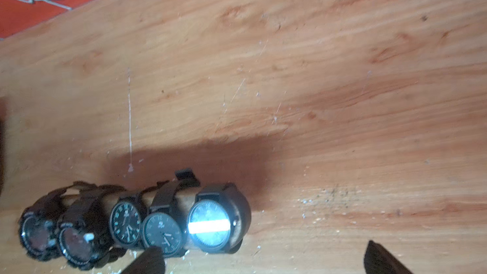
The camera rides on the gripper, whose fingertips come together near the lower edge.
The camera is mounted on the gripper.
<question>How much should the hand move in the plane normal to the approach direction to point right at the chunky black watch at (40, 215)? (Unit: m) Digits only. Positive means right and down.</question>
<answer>(-0.236, 0.089)</answer>
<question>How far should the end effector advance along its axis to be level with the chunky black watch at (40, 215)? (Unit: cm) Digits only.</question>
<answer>10.4</answer>
